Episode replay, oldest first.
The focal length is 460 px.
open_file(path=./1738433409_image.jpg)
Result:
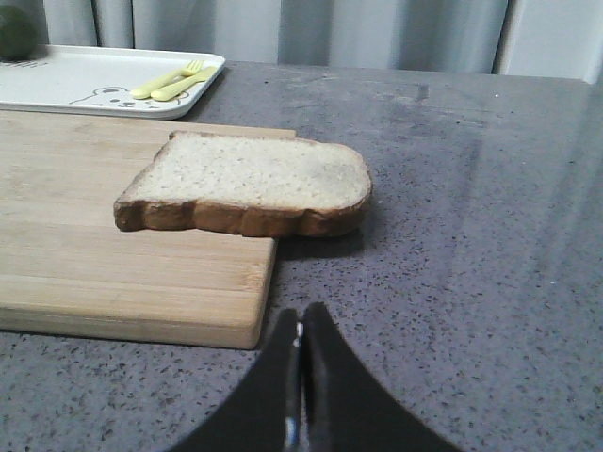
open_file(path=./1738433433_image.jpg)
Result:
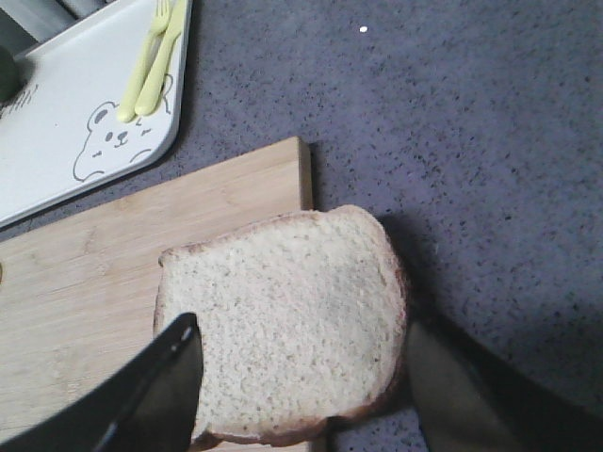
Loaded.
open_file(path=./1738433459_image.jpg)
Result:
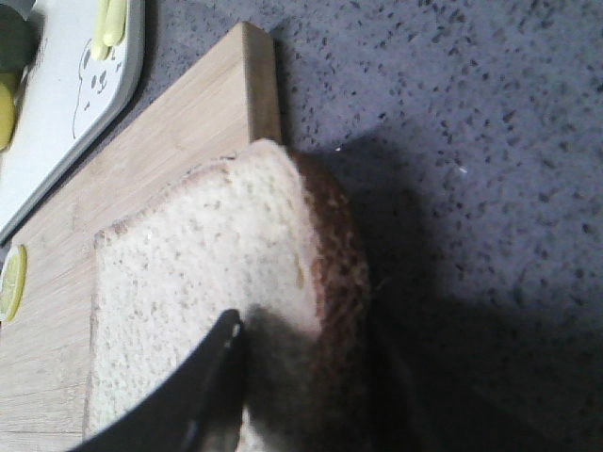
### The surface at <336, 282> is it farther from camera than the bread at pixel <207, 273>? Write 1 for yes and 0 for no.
0

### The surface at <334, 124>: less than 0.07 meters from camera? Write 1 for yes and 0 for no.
0

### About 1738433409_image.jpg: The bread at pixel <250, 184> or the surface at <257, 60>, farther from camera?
The surface at <257, 60> is more distant.

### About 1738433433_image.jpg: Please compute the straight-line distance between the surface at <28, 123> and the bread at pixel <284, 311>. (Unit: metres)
0.439 meters

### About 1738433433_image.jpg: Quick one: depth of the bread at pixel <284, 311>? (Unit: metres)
The bread at pixel <284, 311> sits about 0.217 meters away.

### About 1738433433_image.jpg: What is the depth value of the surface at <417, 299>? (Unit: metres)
0.223 meters or so.

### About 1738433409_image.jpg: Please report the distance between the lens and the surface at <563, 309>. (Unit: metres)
The depth is 0.234 meters.

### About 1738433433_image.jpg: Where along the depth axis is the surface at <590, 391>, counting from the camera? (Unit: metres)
About 0.176 meters.

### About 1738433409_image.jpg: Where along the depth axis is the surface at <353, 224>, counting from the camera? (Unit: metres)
Roughly 0.261 meters.

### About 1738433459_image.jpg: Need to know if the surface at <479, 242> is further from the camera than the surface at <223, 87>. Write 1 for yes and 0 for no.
0

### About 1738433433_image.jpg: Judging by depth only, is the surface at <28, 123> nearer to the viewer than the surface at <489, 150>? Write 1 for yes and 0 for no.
0

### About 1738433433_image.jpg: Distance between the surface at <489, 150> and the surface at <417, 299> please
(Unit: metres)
The distance is about 0.087 meters.

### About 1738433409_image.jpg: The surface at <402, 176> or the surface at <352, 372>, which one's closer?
The surface at <352, 372> is nearer the lens.

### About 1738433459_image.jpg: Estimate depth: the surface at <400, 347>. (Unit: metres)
Approximately 0.089 meters.

